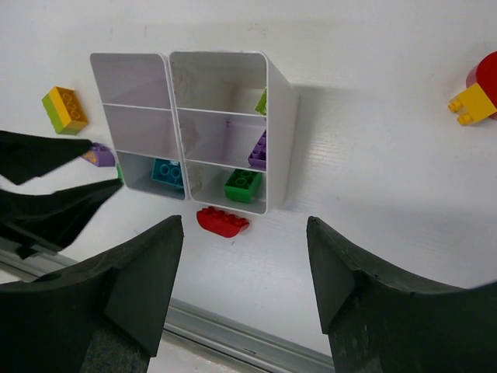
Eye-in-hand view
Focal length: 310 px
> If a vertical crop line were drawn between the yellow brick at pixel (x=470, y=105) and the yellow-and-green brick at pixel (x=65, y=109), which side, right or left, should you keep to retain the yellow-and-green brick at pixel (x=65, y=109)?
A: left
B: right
A
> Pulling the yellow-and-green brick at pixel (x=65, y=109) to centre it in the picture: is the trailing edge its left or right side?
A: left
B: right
A
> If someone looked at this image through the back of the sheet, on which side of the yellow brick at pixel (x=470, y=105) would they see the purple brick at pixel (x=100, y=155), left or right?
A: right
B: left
A
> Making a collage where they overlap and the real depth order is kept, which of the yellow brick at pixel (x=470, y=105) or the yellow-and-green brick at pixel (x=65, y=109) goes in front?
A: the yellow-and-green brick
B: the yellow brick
B
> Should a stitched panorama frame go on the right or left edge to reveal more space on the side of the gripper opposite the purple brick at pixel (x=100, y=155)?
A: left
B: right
B
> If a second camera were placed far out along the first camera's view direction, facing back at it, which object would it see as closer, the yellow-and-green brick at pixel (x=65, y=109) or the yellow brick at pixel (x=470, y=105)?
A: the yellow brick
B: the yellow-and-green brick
B
